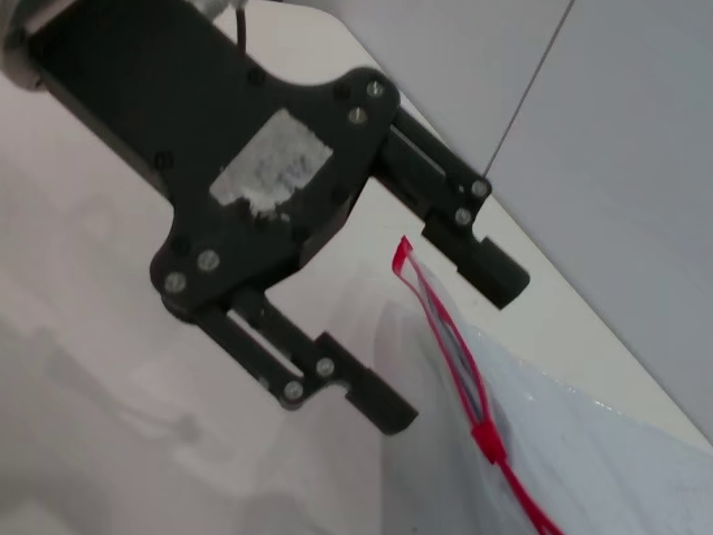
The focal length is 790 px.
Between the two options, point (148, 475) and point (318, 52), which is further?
point (318, 52)

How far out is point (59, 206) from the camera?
415 mm

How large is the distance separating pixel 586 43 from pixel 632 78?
4.4cm

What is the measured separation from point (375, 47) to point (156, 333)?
1.404 feet

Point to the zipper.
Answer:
(432, 307)

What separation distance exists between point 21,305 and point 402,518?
192mm

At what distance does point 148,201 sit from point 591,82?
28.3 centimetres

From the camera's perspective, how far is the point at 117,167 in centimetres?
45.7

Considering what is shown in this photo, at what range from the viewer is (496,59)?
571 millimetres

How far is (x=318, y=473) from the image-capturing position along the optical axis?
0.341 metres

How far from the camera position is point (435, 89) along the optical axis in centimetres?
64.1

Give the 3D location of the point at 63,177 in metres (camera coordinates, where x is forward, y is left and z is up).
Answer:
(0.434, 0.158, 0.049)

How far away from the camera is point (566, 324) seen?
1.590 feet

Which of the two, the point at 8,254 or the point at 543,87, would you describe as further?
the point at 543,87

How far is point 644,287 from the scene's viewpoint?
1.585 feet

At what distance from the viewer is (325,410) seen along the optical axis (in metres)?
0.368

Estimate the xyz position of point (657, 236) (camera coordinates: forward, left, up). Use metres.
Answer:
(0.472, -0.182, 0.019)

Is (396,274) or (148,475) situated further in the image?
(396,274)
